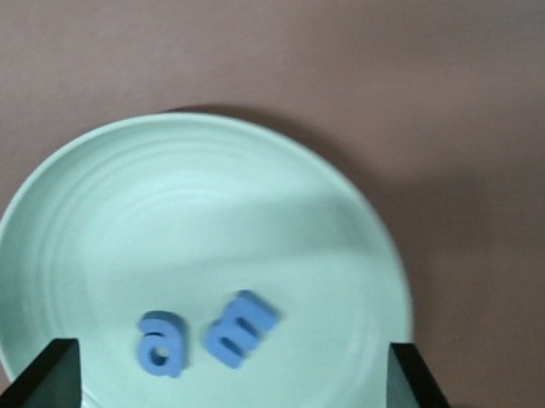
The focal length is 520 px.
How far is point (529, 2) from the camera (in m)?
0.220
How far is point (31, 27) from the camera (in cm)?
24.5
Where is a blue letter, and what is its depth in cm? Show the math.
Pixel: (160, 348)
Edge pixels: (161, 311), (161, 375)
Size in pixels = 375 − 311 = 64 px
Real size ≈ 3.4 cm
Distance from the camera = focal length × real size / size in pixels = 520 × 3.4 / 64 = 27.6 cm
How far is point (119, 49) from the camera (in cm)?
24.3
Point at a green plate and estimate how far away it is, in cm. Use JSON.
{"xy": [160, 212], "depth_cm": 25.4}
